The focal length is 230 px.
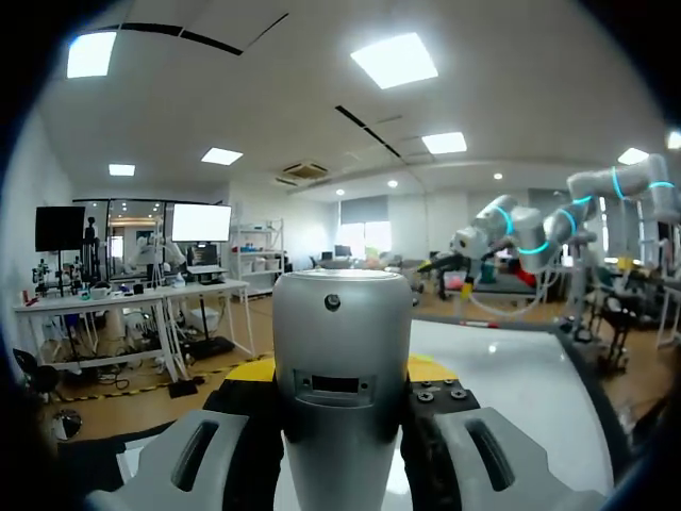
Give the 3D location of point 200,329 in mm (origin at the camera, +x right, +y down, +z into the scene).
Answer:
(-1822, 831, 2322)

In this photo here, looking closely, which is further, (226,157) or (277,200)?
(277,200)

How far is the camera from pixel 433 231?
16.192 ft

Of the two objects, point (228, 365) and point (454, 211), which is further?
point (454, 211)

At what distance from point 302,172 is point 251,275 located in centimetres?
245.0

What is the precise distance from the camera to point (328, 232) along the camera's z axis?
630.0 centimetres

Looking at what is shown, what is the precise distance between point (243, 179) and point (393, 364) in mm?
5177

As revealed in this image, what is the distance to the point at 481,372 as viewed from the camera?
0.384m

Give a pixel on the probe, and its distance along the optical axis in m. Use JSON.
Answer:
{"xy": [343, 352], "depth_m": 0.066}

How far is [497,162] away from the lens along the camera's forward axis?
2946mm

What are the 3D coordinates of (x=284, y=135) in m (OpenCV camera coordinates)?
(-0.857, -1.789, 2.720)

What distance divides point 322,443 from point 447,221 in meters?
5.353

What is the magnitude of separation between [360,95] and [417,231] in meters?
3.724

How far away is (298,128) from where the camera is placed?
8.357ft

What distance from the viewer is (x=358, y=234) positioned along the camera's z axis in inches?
226.44

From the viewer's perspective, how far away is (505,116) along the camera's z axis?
5.807ft

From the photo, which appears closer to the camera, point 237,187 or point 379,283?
point 379,283

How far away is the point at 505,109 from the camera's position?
1.625 metres
